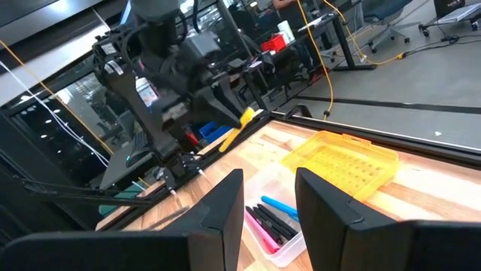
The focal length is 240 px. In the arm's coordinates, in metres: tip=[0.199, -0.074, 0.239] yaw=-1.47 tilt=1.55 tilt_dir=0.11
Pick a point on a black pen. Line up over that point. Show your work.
Black pen: at (276, 236)
Where the gripper would land: below the image
Error right in the image ~ -0.090 m
Error up in the image ~ 0.217 m
Image right, in the arm's axes = (cos(yaw), sin(yaw)) = (cos(-1.47), sin(-1.47)) = (0.101, -0.995)
Image up, in the arm's axes = (-sin(yaw), cos(yaw)) = (0.995, 0.101)
Move = error right * image right + error up * image up = -0.090 * (0.101, -0.995) + 0.217 * (0.995, 0.101) = (0.207, 0.111) m
New position = tip + move = (0.199, -0.074) + (0.207, 0.111) = (0.406, 0.037) m
Length of the move = sqrt(0.207**2 + 0.111**2) = 0.235 m
Lined up before moving (within 0.02 m)? 0.235 >= 0.02, so no
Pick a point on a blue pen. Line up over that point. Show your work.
Blue pen: at (267, 200)
Where the gripper would land: below the image
Error right in the image ~ -0.091 m
Error up in the image ~ 0.305 m
Image right, in the arm's axes = (cos(yaw), sin(yaw)) = (cos(-1.47), sin(-1.47)) = (0.101, -0.995)
Image up, in the arm's axes = (-sin(yaw), cos(yaw)) = (0.995, 0.101)
Move = error right * image right + error up * image up = -0.091 * (0.101, -0.995) + 0.305 * (0.995, 0.101) = (0.294, 0.121) m
New position = tip + move = (0.199, -0.074) + (0.294, 0.121) = (0.493, 0.047) m
Length of the move = sqrt(0.294**2 + 0.121**2) = 0.318 m
Lined up before moving (within 0.02 m)? 0.318 >= 0.02, so no
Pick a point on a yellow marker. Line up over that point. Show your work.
Yellow marker: at (248, 115)
Where the gripper would land: below the image
Error right in the image ~ -0.028 m
Error up in the image ~ 0.240 m
Image right, in the arm's axes = (cos(yaw), sin(yaw)) = (cos(-1.47), sin(-1.47)) = (0.101, -0.995)
Image up, in the arm's axes = (-sin(yaw), cos(yaw)) = (0.995, 0.101)
Move = error right * image right + error up * image up = -0.028 * (0.101, -0.995) + 0.240 * (0.995, 0.101) = (0.236, 0.052) m
New position = tip + move = (0.199, -0.074) + (0.236, 0.052) = (0.435, -0.022) m
Length of the move = sqrt(0.236**2 + 0.052**2) = 0.242 m
Lined up before moving (within 0.02 m)? 0.242 >= 0.02, so no
